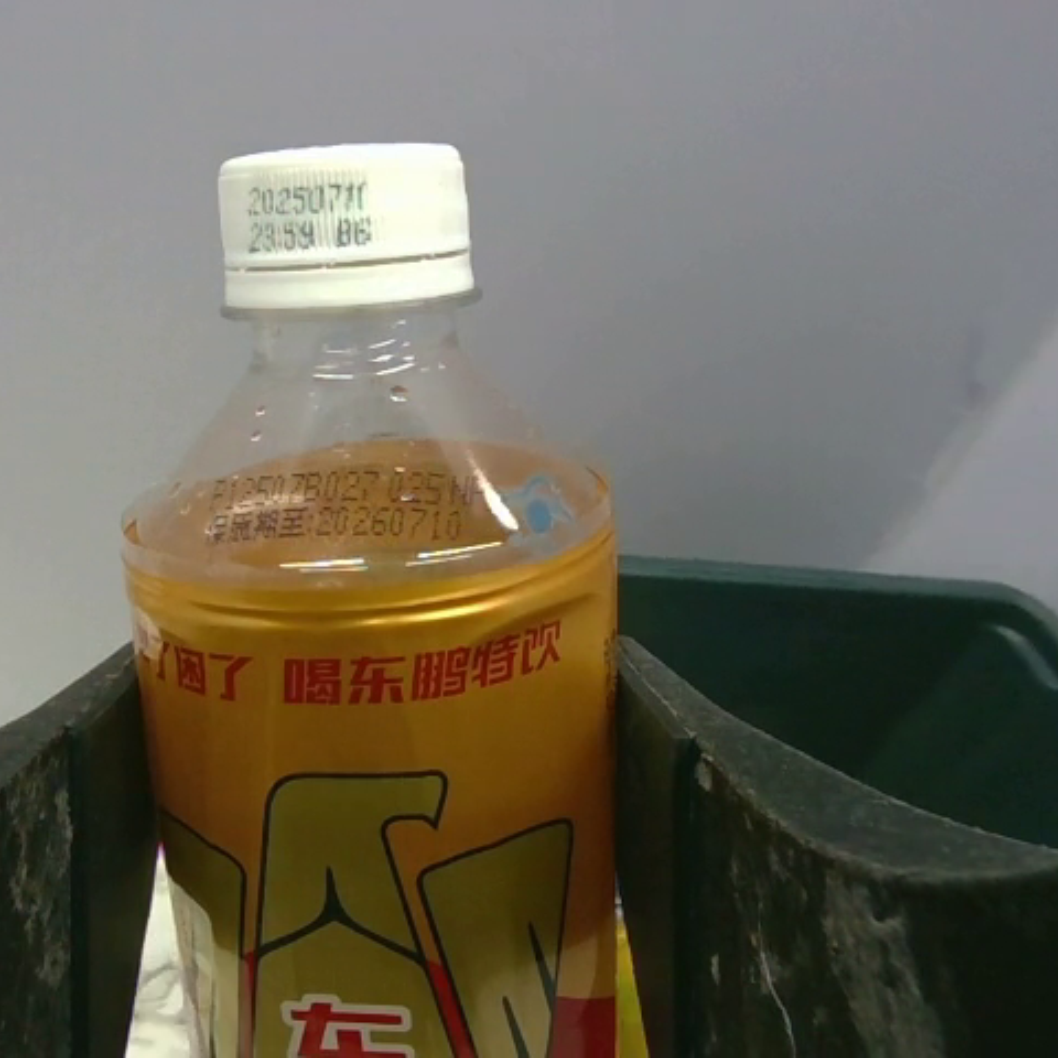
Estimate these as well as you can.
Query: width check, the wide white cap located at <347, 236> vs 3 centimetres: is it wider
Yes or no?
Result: No
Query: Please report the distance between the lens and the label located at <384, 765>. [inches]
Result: 4.2 inches
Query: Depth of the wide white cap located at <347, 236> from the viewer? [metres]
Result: 0.109 metres
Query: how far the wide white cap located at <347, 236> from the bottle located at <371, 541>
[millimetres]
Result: 35 millimetres
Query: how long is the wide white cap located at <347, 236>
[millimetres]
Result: 29 millimetres
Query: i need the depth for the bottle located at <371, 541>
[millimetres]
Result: 105 millimetres
